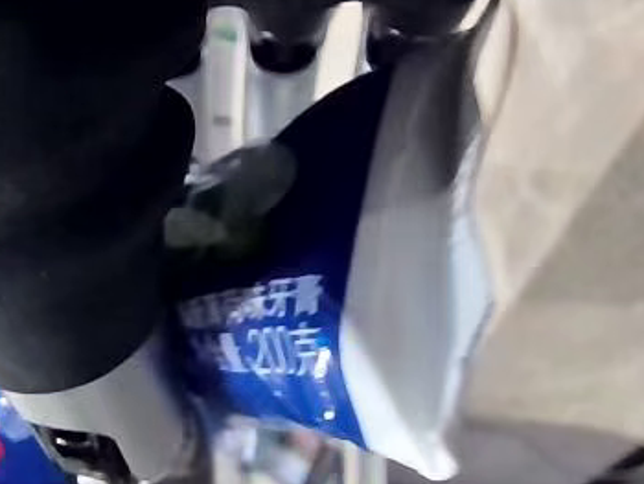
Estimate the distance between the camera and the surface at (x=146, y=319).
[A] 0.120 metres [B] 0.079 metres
B
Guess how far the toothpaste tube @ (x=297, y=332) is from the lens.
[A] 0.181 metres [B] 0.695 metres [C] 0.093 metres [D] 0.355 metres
C
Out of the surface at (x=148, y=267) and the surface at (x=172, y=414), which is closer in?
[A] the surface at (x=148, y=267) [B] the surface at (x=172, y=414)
A
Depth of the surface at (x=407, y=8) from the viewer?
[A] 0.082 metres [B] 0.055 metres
A
